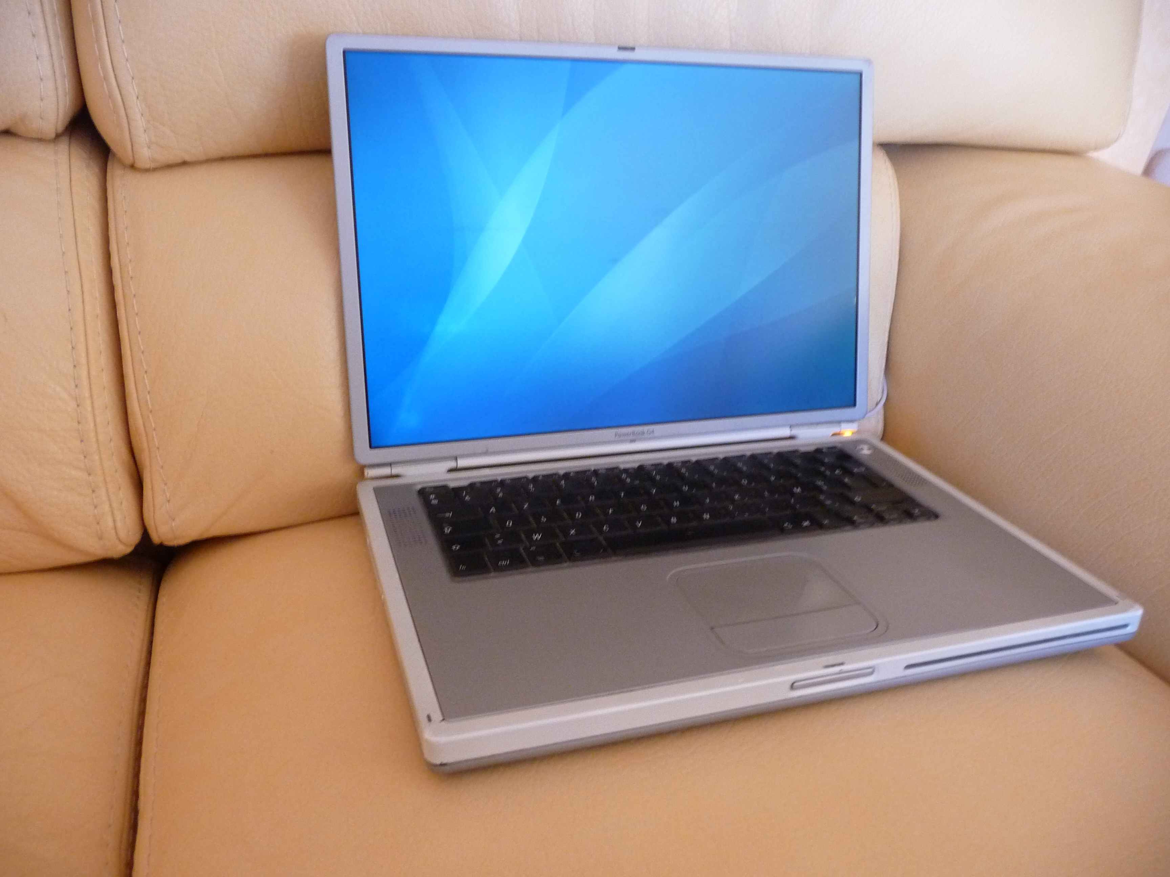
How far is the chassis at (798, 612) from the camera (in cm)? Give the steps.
Opposite edges: (420, 748), (1143, 612)
True size ≈ 38.8 cm
Size in the image = √((1143 − 420)² + (748 − 612)²) = 736 px
Focal length ≈ 950 px
Depth = focal length × true size ÷ size in the image = 950 × 38.8 ÷ 736 = 50.1 cm
